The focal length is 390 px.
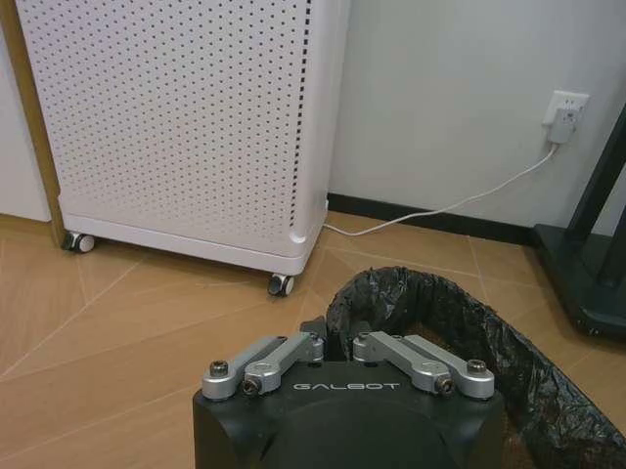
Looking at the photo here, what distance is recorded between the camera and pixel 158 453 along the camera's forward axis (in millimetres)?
511

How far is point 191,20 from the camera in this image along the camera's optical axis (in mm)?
617

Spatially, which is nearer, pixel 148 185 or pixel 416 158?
pixel 148 185

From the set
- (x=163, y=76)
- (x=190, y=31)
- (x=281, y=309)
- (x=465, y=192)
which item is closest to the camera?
(x=190, y=31)

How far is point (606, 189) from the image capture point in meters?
0.934

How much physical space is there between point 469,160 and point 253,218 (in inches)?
26.69

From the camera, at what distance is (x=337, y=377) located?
15.8 cm

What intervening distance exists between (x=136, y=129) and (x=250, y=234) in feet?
0.966

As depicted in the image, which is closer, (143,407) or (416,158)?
(143,407)

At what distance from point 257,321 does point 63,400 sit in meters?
0.333

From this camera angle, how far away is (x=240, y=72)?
639 millimetres

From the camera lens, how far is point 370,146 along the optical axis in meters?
1.138

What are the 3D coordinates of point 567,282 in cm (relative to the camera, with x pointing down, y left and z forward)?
(9.4, -55.2, 83.5)

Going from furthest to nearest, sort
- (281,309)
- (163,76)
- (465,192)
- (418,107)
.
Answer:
(465,192) > (418,107) > (281,309) > (163,76)

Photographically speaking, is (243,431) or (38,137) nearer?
(243,431)

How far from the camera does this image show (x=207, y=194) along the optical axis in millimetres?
759

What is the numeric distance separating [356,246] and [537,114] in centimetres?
58.8

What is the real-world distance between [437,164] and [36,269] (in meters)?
1.045

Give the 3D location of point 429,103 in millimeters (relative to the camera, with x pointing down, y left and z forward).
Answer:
(-375, -314, 1050)

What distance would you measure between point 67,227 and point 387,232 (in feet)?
2.738

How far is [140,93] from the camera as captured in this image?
0.693 meters

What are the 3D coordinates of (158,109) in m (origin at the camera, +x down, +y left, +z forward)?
(-0.238, 0.285, 0.700)

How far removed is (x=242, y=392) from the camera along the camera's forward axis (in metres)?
0.153
